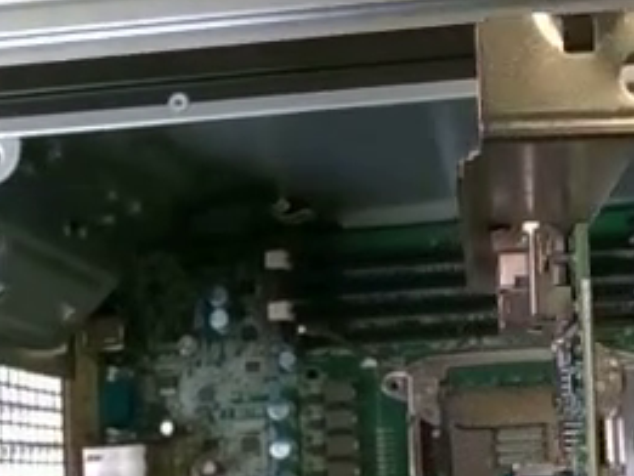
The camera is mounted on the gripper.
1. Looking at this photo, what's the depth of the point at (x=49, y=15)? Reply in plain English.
46.3 cm from the camera.
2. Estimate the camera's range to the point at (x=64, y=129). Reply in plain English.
25.5 cm, roughly.
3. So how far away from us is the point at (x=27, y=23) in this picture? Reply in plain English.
About 46.4 cm.
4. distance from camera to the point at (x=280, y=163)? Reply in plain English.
Its depth is about 30.7 cm.
